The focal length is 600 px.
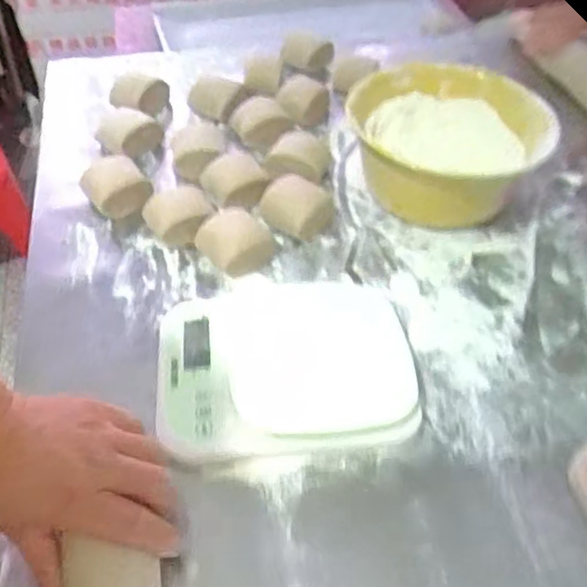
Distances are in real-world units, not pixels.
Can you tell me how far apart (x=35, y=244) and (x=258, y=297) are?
0.230m

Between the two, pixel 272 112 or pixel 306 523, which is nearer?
pixel 306 523

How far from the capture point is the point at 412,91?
2.338 ft

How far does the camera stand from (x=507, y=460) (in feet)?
1.477

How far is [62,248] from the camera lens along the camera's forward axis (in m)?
0.588

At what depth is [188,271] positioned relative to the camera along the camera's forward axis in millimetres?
564

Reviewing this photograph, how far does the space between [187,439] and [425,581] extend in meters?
0.185

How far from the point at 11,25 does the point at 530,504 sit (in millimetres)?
1642

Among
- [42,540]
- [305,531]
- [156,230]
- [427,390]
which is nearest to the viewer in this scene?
[42,540]

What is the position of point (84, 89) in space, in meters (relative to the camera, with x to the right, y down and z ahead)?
(-0.296, -0.289, 0.849)

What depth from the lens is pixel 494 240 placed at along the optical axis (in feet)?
2.056

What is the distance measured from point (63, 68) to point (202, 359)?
58.6cm

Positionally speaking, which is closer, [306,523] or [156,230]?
[306,523]

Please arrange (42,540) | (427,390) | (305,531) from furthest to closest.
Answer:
(427,390) > (305,531) > (42,540)

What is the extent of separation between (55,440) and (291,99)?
1.774 feet

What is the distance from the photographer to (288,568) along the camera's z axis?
1.259 feet

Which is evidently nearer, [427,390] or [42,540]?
[42,540]

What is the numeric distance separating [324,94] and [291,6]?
0.711m

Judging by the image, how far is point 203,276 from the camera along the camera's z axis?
564mm

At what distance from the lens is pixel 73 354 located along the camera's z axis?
1.655ft

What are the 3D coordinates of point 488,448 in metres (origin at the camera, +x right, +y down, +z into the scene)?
(0.148, 0.118, 0.455)

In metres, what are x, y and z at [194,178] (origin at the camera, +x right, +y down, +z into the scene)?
(-0.109, -0.127, 0.658)

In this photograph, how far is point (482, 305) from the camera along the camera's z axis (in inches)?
22.17
